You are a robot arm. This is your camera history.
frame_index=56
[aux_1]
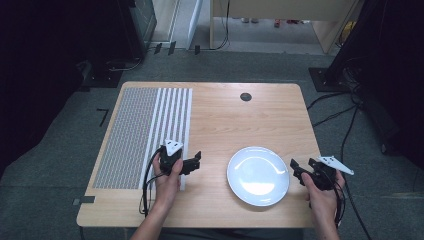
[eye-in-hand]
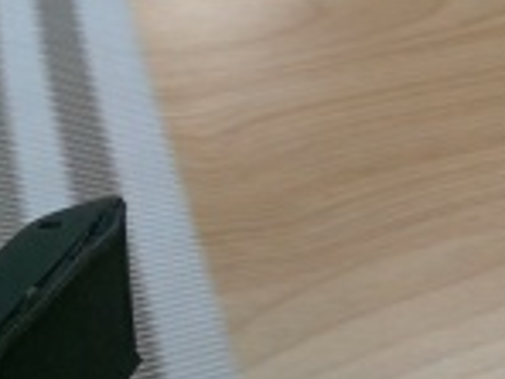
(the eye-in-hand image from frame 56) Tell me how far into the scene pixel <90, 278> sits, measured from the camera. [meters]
0.088 metres
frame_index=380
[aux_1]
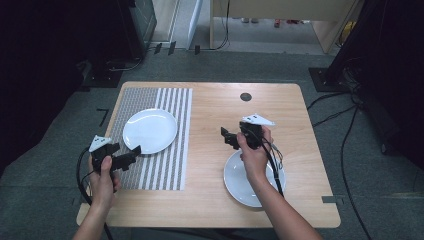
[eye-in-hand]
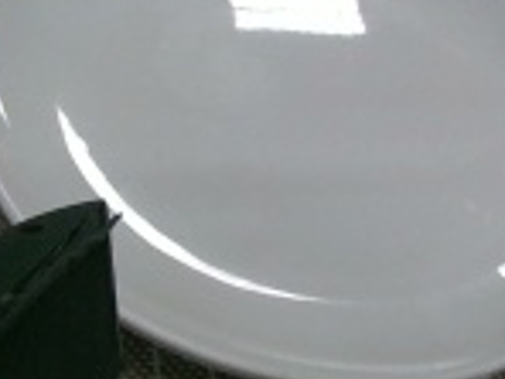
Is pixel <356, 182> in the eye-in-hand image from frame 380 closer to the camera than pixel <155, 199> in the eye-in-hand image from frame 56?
no
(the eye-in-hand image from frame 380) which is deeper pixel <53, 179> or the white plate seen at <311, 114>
the white plate seen at <311, 114>
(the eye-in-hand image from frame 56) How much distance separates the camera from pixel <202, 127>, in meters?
0.204 metres
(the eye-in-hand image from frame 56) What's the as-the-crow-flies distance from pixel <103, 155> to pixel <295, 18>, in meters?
0.078 metres
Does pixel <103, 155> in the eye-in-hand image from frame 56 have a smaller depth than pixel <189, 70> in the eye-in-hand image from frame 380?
yes
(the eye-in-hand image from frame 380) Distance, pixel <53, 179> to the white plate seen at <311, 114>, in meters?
0.084 metres
